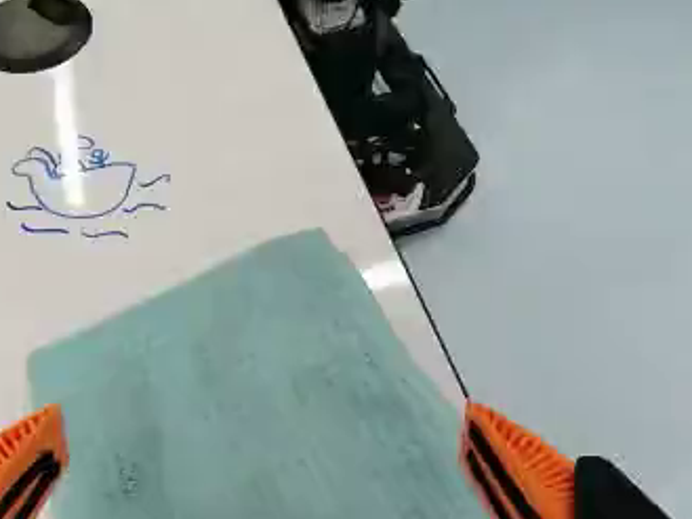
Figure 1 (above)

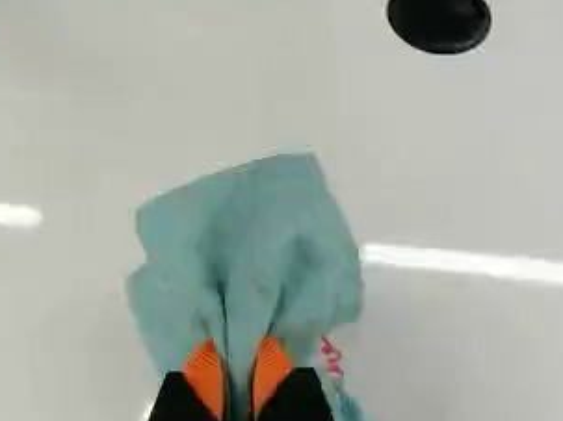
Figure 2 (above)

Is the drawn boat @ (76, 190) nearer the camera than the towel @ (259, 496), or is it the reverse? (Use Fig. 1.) towel
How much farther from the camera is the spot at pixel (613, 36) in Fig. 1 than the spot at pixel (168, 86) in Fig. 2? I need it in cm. 131
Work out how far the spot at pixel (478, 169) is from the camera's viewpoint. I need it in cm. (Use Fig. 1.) 137
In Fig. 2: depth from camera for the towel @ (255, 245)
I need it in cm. 16
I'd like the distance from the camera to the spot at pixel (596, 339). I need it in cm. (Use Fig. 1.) 118
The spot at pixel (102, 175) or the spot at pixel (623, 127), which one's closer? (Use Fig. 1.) spot at pixel (102, 175)
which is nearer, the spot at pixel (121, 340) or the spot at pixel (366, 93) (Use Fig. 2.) spot at pixel (121, 340)
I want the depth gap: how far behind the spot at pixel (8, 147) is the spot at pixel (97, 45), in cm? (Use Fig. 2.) 6
